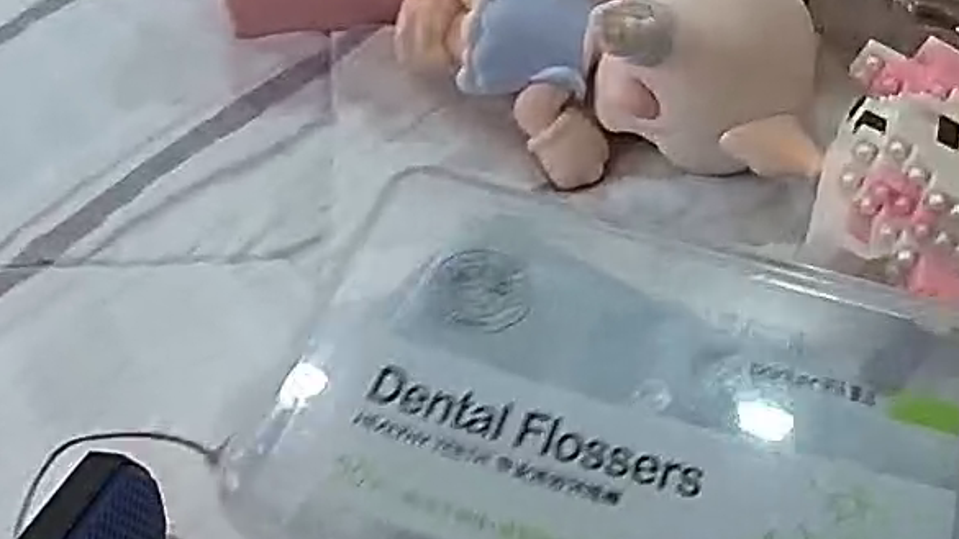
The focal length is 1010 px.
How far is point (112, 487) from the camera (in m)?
0.096
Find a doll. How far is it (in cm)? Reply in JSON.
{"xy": [700, 63], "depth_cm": 16.8}
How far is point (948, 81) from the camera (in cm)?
16.9
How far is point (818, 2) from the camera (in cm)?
20.4
